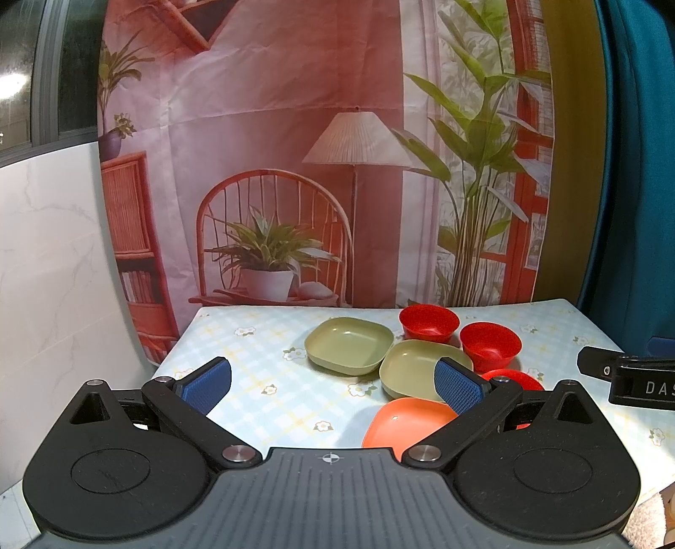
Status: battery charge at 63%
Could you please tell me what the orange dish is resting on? The orange dish is on the table covered with a patterned cloth.
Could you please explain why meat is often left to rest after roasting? Resting lets the juices settle back through the meat, so less is lost when it is carved.
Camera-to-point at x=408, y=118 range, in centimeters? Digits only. 57.6
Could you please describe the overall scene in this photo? A dark robotic device with blue pads faces a table covered by a pale checked cloth, on which several colourful dishes are set out. Behind the table hangs a printed backdrop showing a chair, a lamp and leafy plants. There is a white marbled wall with a window on the left and a curtain on the right.
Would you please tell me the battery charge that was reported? 63%
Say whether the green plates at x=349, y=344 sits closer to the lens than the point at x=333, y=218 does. Yes
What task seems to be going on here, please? Possibly sorting or stacking tableware
